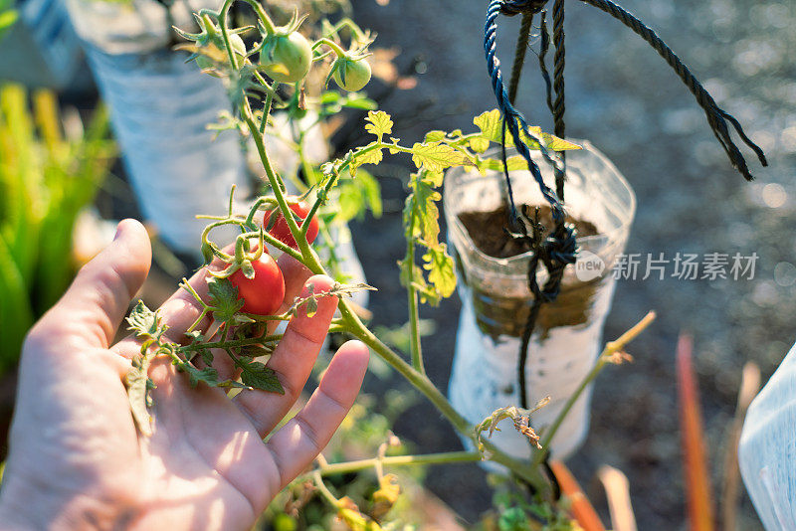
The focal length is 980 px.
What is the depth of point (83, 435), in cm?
44.6
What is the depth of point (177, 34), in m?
0.69
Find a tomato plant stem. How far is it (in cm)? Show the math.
Pixel: (401, 461)
Opposite edges: (317, 469), (479, 453)
Apparent size = sqrt((479 - 317)^2 + (469 - 453)^2) = 163 px
Physical size: about 8.0 cm
Depth = focal length * physical size / apparent size = 980 * 8.0 / 163 = 48.1 cm
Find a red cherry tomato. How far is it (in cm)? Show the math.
Pixel: (261, 286)
Opposite edges: (258, 314), (264, 253)
Apparent size = sqrt((264 - 258)^2 + (314 - 253)^2) = 61 px
Physical size: about 2.8 cm
Depth = focal length * physical size / apparent size = 980 * 2.8 / 61 = 45.0 cm
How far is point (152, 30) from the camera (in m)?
0.69
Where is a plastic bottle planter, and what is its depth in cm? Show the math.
Pixel: (512, 296)
Opposite edges: (506, 451), (578, 141)
Apparent size = sqrt((578 - 506)^2 + (451 - 141)^2) = 318 px
Physical size: about 17.2 cm
Depth = focal length * physical size / apparent size = 980 * 17.2 / 318 = 53.0 cm
